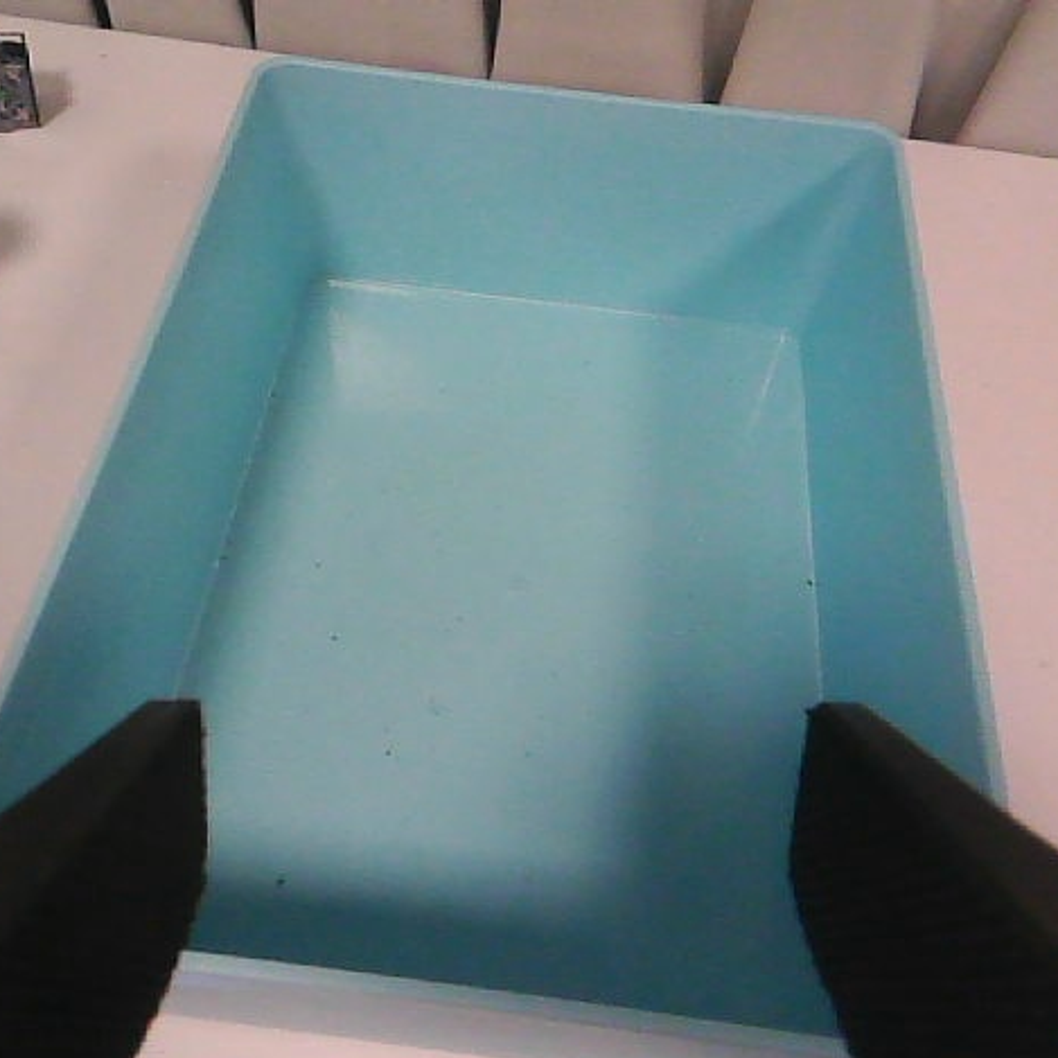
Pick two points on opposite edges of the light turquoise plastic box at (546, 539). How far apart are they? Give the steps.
True size ≈ 23.2 cm
Edges: (95, 478), (969, 597)
Size in the image = √((969 − 95)² + (597 − 478)²) = 882 px
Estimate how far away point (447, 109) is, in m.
0.413
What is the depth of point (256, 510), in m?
0.409
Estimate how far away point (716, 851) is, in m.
0.346
